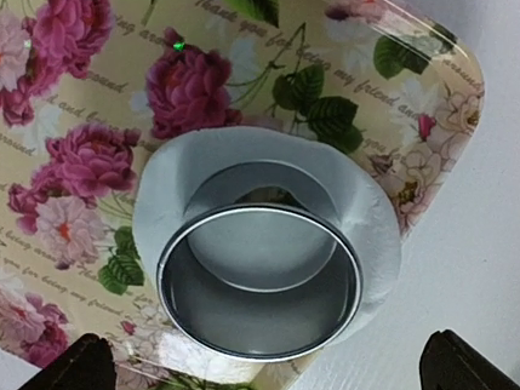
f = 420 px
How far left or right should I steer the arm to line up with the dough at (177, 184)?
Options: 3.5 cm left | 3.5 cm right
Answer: 3.5 cm left
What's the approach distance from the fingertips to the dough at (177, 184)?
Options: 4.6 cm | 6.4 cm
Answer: 6.4 cm
